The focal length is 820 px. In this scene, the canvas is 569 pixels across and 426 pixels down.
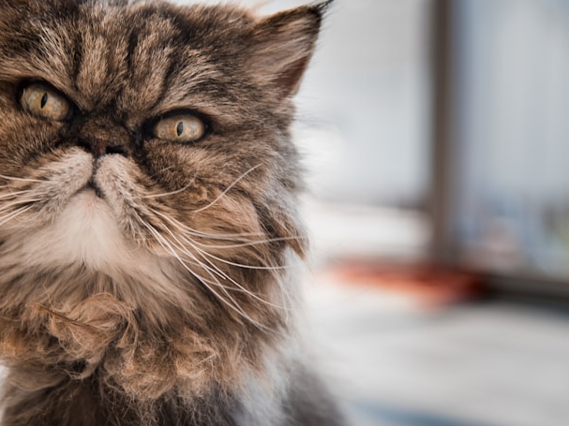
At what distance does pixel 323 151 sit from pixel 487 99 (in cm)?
299

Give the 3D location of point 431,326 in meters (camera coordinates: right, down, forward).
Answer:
(0.56, 0.43, 3.14)

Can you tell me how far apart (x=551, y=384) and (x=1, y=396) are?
6.00 feet

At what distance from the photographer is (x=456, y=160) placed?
3932 mm

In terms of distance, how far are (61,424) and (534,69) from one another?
136 inches

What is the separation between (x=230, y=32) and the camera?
2.69ft

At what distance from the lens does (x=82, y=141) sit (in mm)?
725

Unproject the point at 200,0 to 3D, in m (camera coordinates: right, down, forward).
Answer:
(-0.09, -0.24, 0.90)

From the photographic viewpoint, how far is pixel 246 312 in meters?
0.81

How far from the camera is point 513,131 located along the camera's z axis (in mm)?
3920

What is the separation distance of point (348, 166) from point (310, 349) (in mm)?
3375

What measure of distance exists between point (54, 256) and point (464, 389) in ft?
5.68

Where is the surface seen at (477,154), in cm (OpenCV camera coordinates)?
(93, -29, 399)

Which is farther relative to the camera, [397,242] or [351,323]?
[397,242]

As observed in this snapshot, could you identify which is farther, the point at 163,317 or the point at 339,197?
the point at 339,197

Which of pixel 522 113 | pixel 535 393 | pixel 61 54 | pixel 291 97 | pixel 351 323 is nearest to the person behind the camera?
pixel 61 54

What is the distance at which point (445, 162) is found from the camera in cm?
394

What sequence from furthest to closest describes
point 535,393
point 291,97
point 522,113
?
point 522,113
point 535,393
point 291,97

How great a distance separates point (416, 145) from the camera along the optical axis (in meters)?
4.16

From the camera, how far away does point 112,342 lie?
0.80 metres

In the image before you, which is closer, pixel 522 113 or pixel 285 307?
pixel 285 307

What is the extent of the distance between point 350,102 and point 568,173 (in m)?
1.18

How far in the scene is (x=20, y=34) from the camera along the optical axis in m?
0.78
